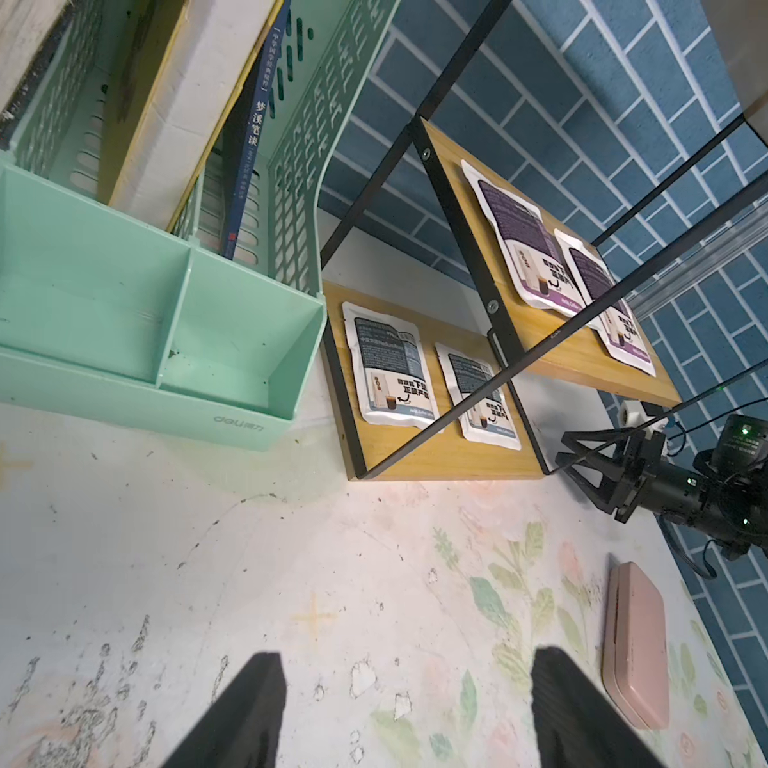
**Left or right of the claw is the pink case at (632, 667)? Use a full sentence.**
The lateral correction needed for the pink case at (632, 667) is to the right.

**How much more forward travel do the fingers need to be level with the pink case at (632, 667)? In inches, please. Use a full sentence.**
The approach depth from the fingertips to the pink case at (632, 667) is about 8.1 in.

